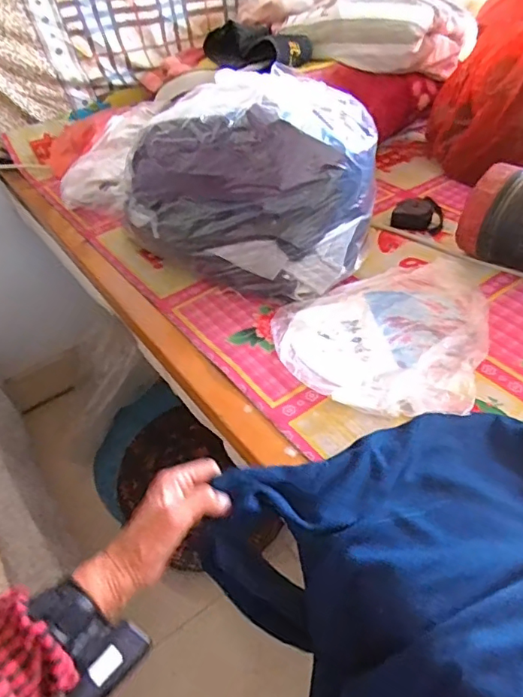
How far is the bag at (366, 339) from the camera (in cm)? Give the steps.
Edges: (272, 337), (489, 337)
Physical span ≈ 28.1 cm
Span in pixels = 489 - 272 = 217 px
Focal length ≈ 520 px
Distance from the camera = focal length * physical span / span in pixels = 520 * 28.1 / 217 = 67.3 cm
